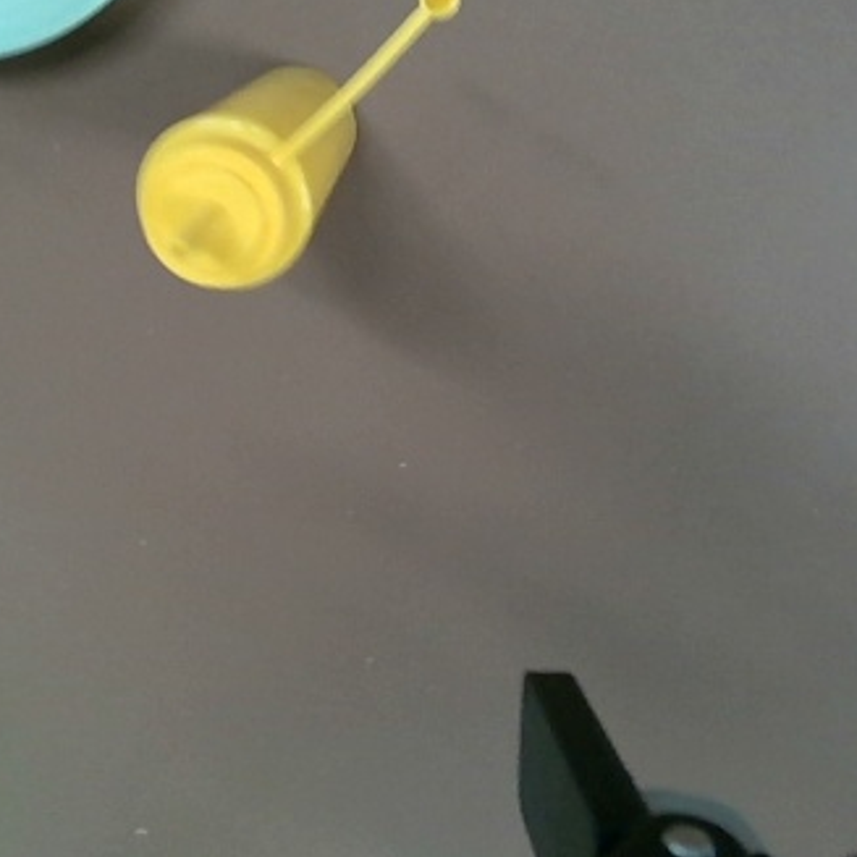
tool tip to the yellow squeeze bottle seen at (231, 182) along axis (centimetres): 10
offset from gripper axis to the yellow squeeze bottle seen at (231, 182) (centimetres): 1 to the left, then 8 up
